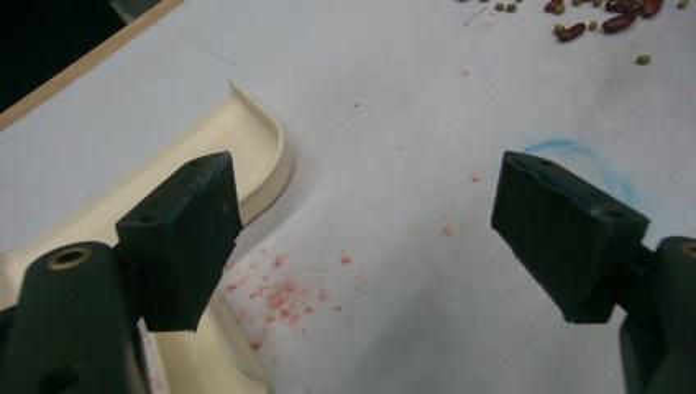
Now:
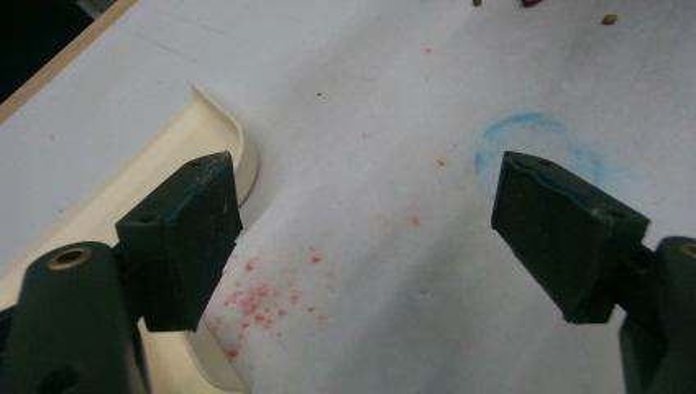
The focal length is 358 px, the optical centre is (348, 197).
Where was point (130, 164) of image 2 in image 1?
[164, 155]
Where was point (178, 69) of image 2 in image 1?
[216, 70]
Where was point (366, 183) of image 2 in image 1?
[399, 192]
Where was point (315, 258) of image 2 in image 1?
[345, 260]
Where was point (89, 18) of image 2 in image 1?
[121, 20]
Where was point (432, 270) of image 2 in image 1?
[462, 280]
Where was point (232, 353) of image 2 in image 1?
[256, 346]
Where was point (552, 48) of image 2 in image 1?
[586, 81]
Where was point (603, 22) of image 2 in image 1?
[636, 61]
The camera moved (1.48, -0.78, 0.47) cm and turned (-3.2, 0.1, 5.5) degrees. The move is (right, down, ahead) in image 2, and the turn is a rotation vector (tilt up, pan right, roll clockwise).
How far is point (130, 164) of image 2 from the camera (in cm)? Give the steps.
Match in image 1: (164, 155)
Lens distortion: small
With the camera's turn undone = (164, 155) rotated by (3.2, -0.1, -5.5) degrees = (158, 153)
Shift in x = 158 − 130 = 28 px
Pixels from centre = 158 − 348 = -190 px
Depth = (focal length × move right − pixels from centre × move ahead) ÷ shift = (358 × 1.48 − (-190) × 0.47) ÷ 28 = (529.84 − (-89.3)) ÷ 28 = 619.14 ÷ 28 = 22.1 cm
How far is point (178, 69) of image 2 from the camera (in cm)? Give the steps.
Match in image 1: (216, 70)
Lens distortion: small
With the camera's turn undone = (216, 70) rotated by (3.2, -0.1, -5.5) degrees = (200, 61)
Shift in x = 200 − 178 = 22 px
Pixels from centre = 200 − 348 = -148 px
Depth = (focal length × move right − pixels from centre × move ahead) ÷ shift = (358 × 1.48 − (-148) × 0.47) ÷ 22 = (529.84 − (-69.56)) ÷ 22 = 599.4 ÷ 22 = 27.2 cm
